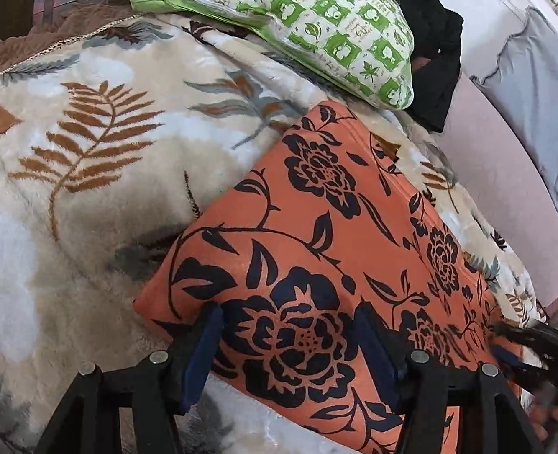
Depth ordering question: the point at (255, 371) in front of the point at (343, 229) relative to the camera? yes
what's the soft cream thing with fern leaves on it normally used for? Keeping warm or covering a bed
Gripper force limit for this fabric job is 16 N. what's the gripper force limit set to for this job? 16 N
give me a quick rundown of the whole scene The gripper is over a piece of printed fabric lying on a soft leaf-patterned blanket. A green and white patterned item and something black sit near the top, with plain pink and grey soft furnishings on the right. Part of another gripper or tool shows at the right edge.
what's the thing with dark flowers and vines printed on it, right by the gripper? An orange floral cloth
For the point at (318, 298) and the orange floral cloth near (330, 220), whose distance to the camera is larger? orange floral cloth near (330, 220)
